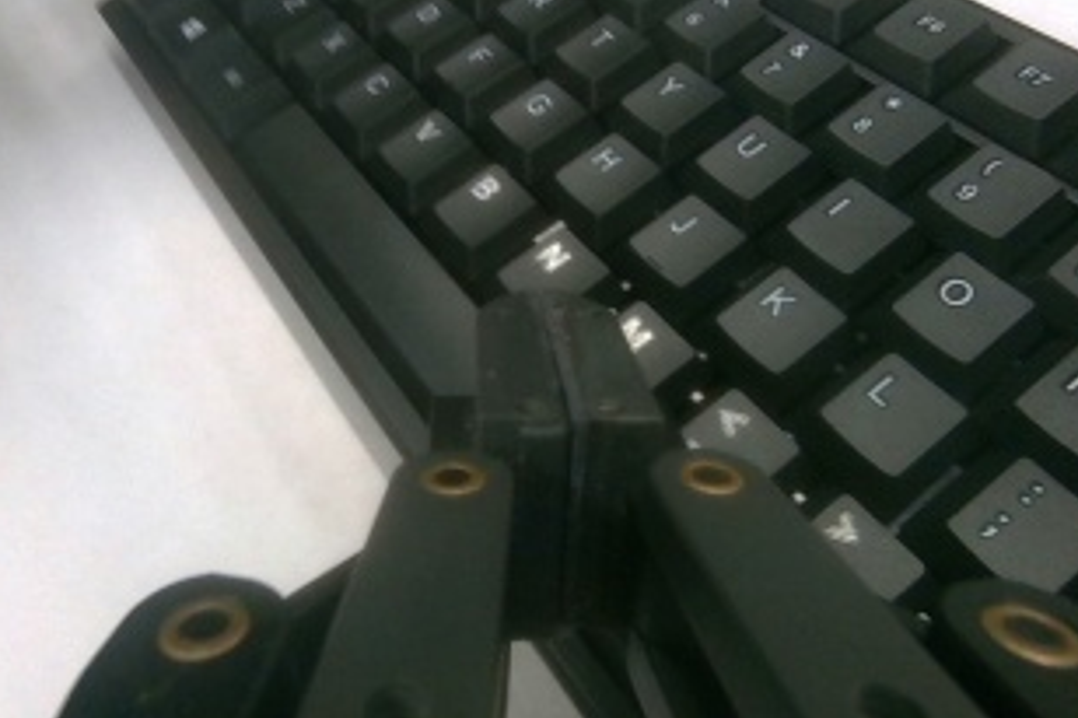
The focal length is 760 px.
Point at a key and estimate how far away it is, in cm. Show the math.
Location: (1037, 96)
Endpoints: (988, 133), (1074, 56)
Span in pixels = √((1074 - 988)² + (133 - 56)²) = 115 px
Actual span ≈ 1.8 cm
Distance = focal length × actual span / span in pixels = 760 × 1.8 / 115 = 11.9 cm
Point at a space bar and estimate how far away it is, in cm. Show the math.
Location: (414, 313)
Endpoints: (326, 287), (404, 227)
Span in pixels = √((404 - 326)² + (287 - 227)²) = 98 px
Actual span ≈ 1.7 cm
Distance = focal length × actual span / span in pixels = 760 × 1.7 / 98 = 13.2 cm
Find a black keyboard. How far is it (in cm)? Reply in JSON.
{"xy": [600, 89], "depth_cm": 14.0}
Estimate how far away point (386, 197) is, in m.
0.145
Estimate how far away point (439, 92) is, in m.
0.151
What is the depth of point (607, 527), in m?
0.075
